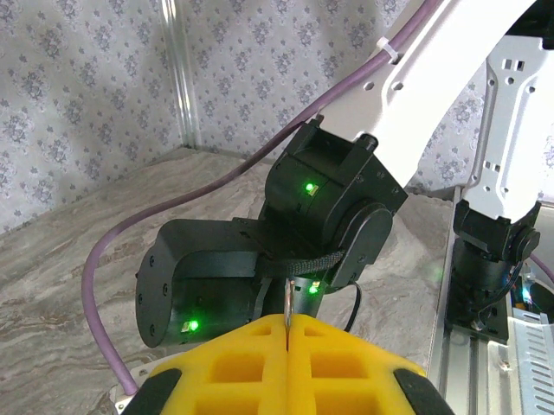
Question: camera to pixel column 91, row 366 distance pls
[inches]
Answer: ~15.2 inches.

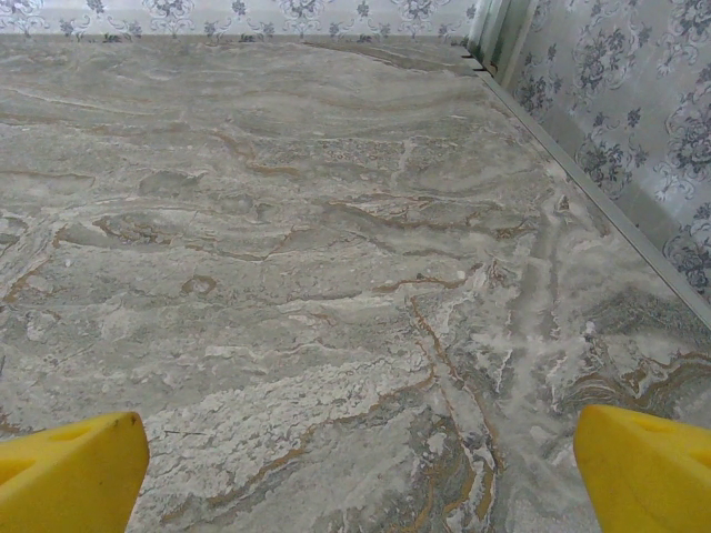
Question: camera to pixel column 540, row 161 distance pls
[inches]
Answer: ~11.5 inches.

